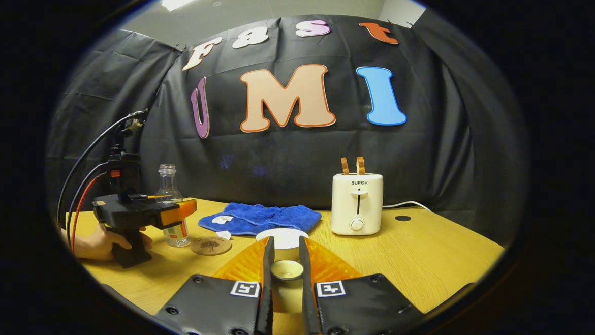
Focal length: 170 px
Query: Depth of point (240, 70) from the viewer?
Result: roughly 62.6 cm
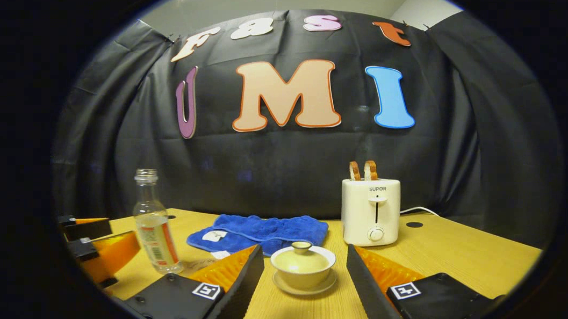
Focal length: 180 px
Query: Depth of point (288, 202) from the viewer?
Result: roughly 59.7 cm
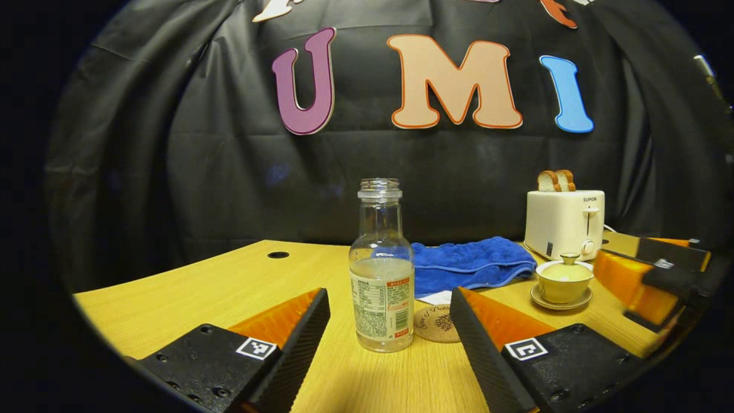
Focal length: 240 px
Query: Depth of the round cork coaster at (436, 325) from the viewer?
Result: roughly 24.8 cm
